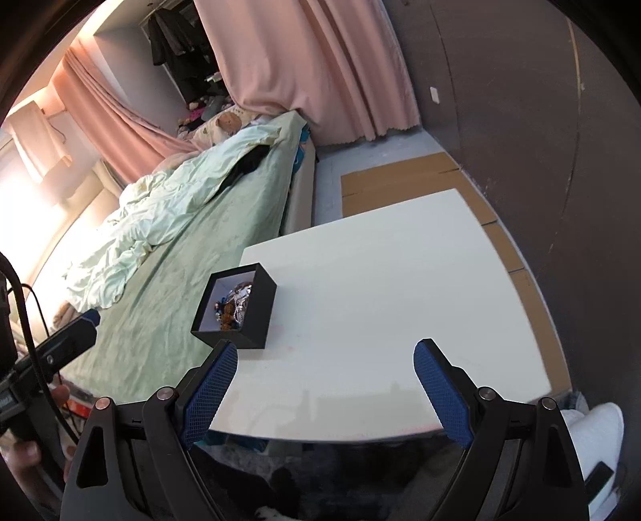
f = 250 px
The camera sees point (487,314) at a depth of 9.4 in.
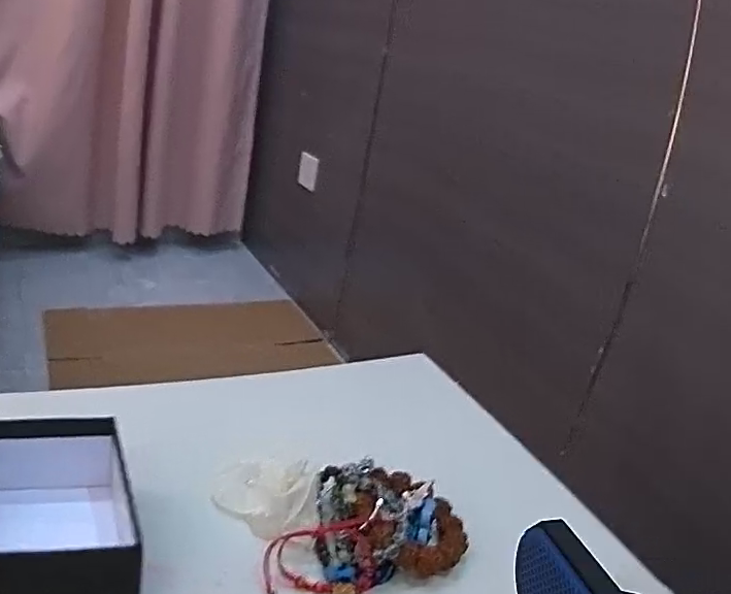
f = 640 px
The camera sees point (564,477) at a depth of 36.4 in.
